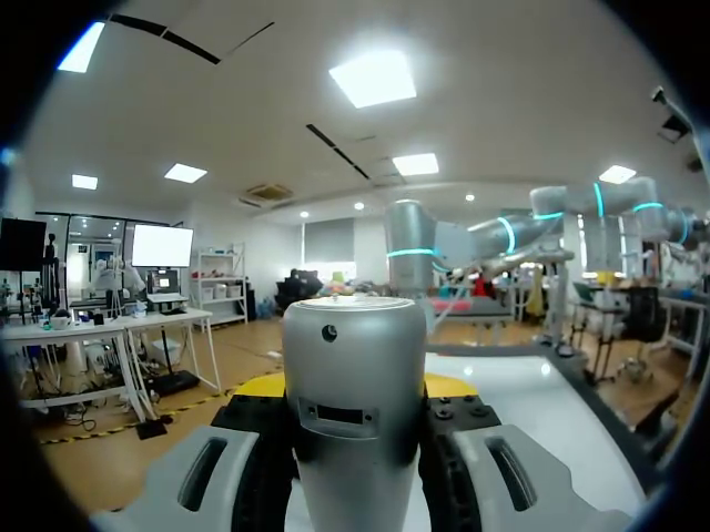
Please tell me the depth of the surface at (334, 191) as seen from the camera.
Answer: That's 4303 millimeters.
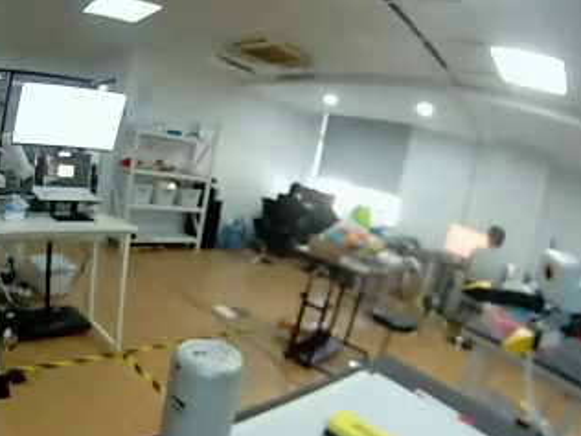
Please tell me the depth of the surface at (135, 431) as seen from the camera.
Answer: That's 1370 millimeters.
